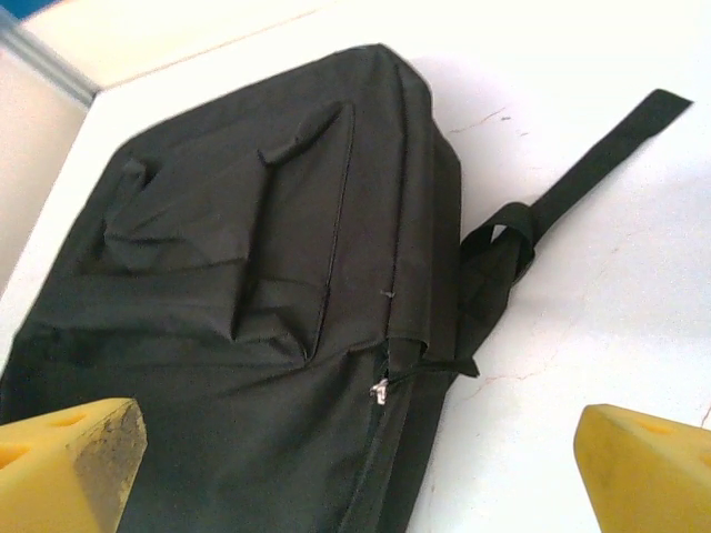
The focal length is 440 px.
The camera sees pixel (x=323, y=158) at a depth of 27.6 centimetres.
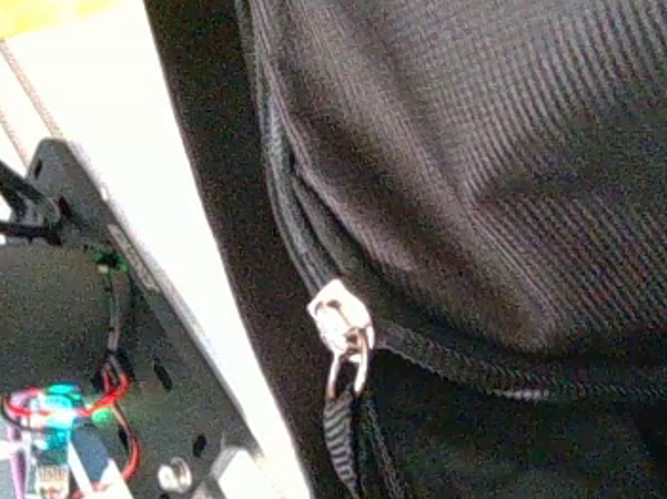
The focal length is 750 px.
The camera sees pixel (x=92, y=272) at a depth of 31.6 centimetres.
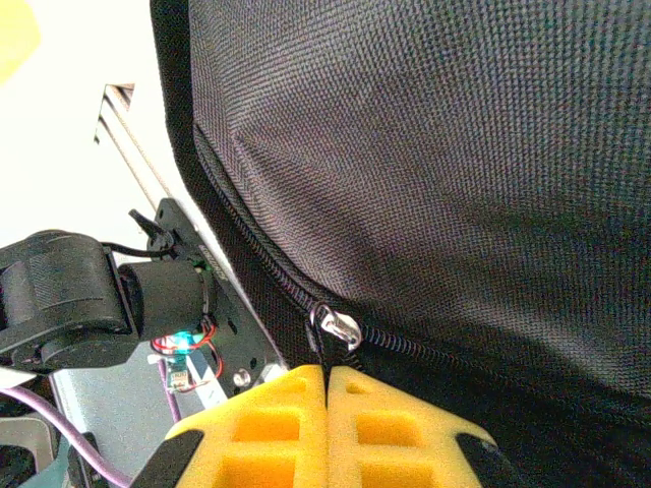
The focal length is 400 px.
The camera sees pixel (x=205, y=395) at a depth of 35.8 centimetres.
